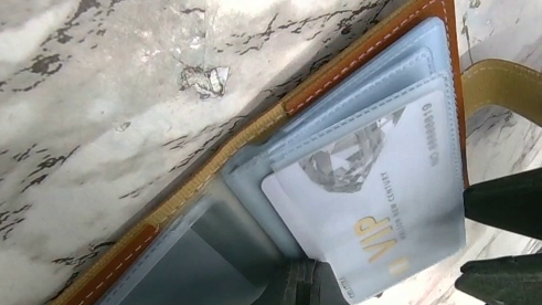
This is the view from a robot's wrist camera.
Q: Please report the left/right offset of the pale credit card from the gripper. [centimeters]
A: 2.1 cm right
Q: How far to go forward till I'm level with the pale credit card? [centimeters]
A: 1.0 cm
